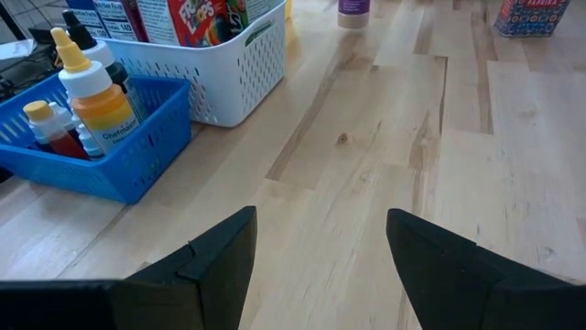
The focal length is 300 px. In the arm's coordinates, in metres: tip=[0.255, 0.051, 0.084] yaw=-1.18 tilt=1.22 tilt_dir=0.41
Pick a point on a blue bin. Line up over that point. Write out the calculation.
Blue bin: pixel (116, 178)
Spot straight below the gripper: (320, 319)
Gap right in the picture ≈ -0.138 m
Gap up in the picture ≈ 0.082 m
Picture right, in the arm's axes = (cos(yaw), sin(yaw)) = (cos(-1.18), sin(-1.18)) = (0.381, -0.925)
Picture up, in the arm's axes = (-sin(yaw), cos(yaw)) = (0.925, 0.381)
Move = gap right × picture right + gap up × picture up = -0.138 × (0.381, -0.925) + 0.082 × (0.925, 0.381) = (0.023, 0.159) m
Target = tip + move = (0.255, 0.051) + (0.023, 0.159) = (0.278, 0.210) m
Distance to move = √(0.023² + 0.159²) = 0.161 m
Lined up already (within 0.02 m)? 0.161 ≥ 0.02, so no
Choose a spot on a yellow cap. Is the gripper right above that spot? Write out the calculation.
Yellow cap: pixel (76, 62)
Spot straight below the gripper: (320, 319)
Gap right in the picture ≈ -0.152 m
Gap up in the picture ≈ 0.117 m
Picture right, in the arm's axes = (cos(yaw), sin(yaw)) = (cos(-1.18), sin(-1.18)) = (0.381, -0.925)
Picture up, in the arm's axes = (-sin(yaw), cos(yaw)) = (0.925, 0.381)
Move = gap right × picture right + gap up × picture up = -0.152 × (0.381, -0.925) + 0.117 × (0.925, 0.381) = (0.050, 0.185) m
Target = tip + move = (0.255, 0.051) + (0.050, 0.185) = (0.305, 0.236) m
Distance to move = √(0.050² + 0.185²) = 0.192 m
Lined up (within 0.02 m)? 0.192 ≥ 0.02, so no
